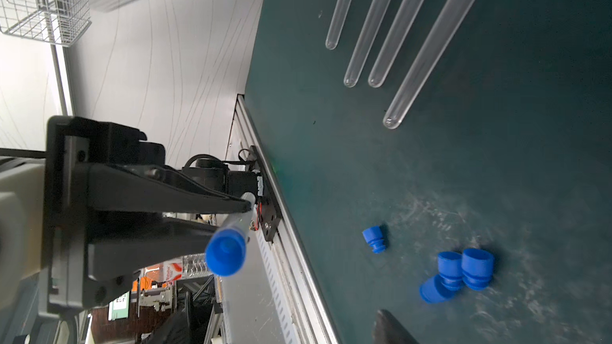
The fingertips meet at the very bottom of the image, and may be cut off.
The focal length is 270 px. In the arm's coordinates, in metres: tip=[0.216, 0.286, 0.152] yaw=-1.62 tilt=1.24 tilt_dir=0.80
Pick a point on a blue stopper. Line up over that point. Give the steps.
Blue stopper: at (226, 247)
Where the gripper would land: (505, 295)
Gap right in the picture ≈ -0.006 m
Gap up in the picture ≈ 0.026 m
Picture right, in the arm's axes = (cos(yaw), sin(yaw)) = (cos(-1.62), sin(-1.62)) = (-0.049, -0.999)
Picture up, in the arm's axes = (-sin(yaw), cos(yaw)) = (0.999, -0.049)
Move = gap right × picture right + gap up × picture up = -0.006 × (-0.049, -0.999) + 0.026 × (0.999, -0.049) = (0.026, 0.005) m
Target = tip + move = (0.216, 0.286) + (0.026, 0.005) = (0.242, 0.291) m
Length of the move = √(0.026² + 0.005²) = 0.026 m
Already lined up (within 0.02 m)? 0.026 ≥ 0.02, so no
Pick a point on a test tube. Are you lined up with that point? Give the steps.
Test tube: at (439, 36)
Where the gripper would land: (505, 295)
Gap right in the picture ≈ -0.012 m
Gap up in the picture ≈ 0.167 m
Picture right, in the arm's axes = (cos(yaw), sin(yaw)) = (cos(-1.62), sin(-1.62)) = (-0.049, -0.999)
Picture up, in the arm's axes = (-sin(yaw), cos(yaw)) = (0.999, -0.049)
Move = gap right × picture right + gap up × picture up = -0.012 × (-0.049, -0.999) + 0.167 × (0.999, -0.049) = (0.167, 0.004) m
Target = tip + move = (0.216, 0.286) + (0.167, 0.004) = (0.383, 0.290) m
Length of the move = √(0.167² + 0.004²) = 0.167 m
Lined up (within 0.02 m)? 0.167 ≥ 0.02, so no
